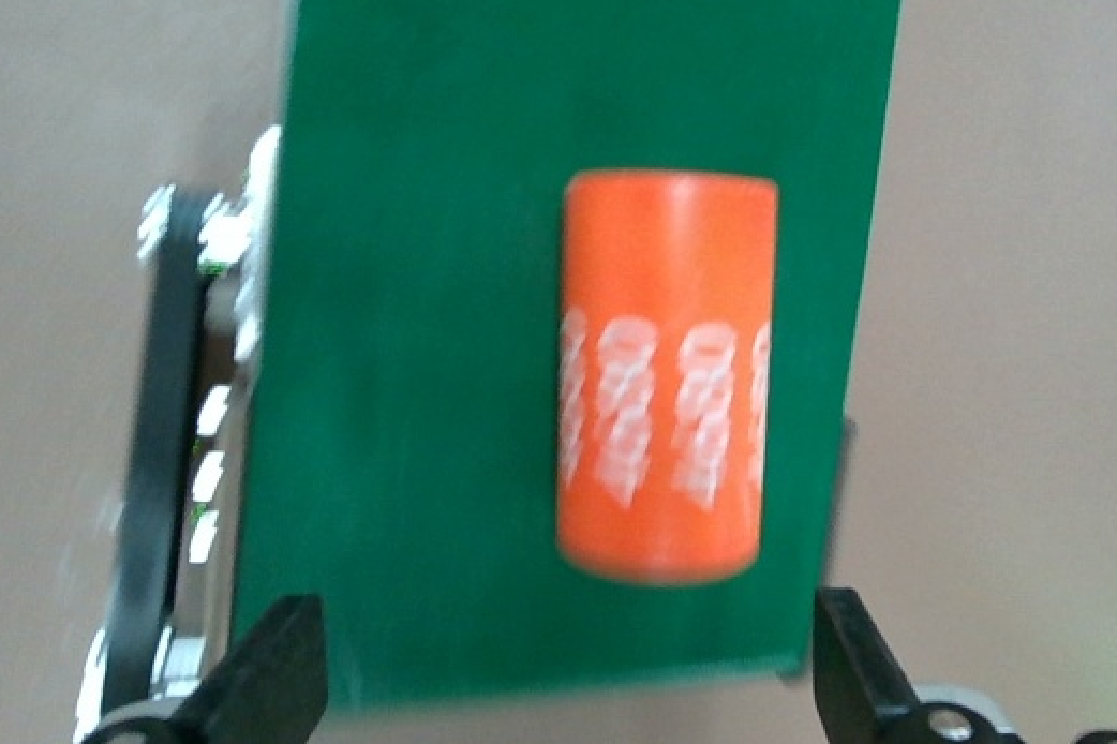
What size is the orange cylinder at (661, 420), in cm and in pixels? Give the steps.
Physical size ≈ 8.8 cm
Edge pixels: (655, 582), (672, 171)
Apparent size = √((672 - 655)² + (582 - 171)²) = 411 px
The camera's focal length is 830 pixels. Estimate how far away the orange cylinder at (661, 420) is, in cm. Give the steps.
Depth = focal length × physical size / apparent size = 830 × 8.8 / 411 = 17.8 cm
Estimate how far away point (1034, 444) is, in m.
0.35
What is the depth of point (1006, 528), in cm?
34.9
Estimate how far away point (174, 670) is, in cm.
18.1
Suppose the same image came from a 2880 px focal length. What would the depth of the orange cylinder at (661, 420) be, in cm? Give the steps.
Depth = focal length × physical size / apparent size = 2880 × 8.8 / 411 = 61.7 cm
